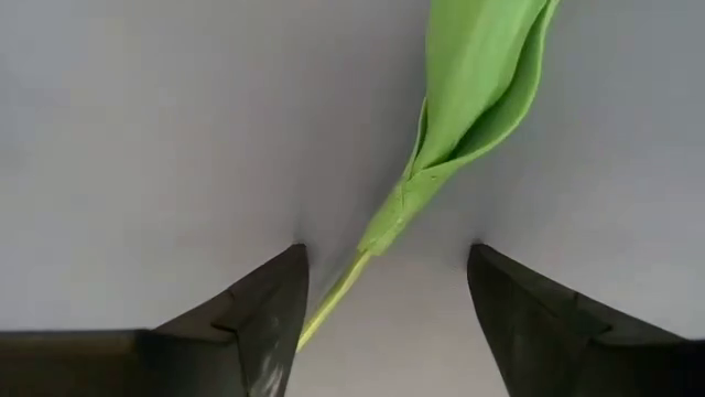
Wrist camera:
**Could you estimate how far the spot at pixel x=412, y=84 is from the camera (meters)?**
0.086 m

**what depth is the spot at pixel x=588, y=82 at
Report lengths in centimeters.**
8.5 cm

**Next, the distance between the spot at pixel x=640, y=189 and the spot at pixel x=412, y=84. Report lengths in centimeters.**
6.8 cm

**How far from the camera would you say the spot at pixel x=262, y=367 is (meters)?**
0.067 m

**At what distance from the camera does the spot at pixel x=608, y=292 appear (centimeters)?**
10.7 cm

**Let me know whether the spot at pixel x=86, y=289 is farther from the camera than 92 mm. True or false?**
True

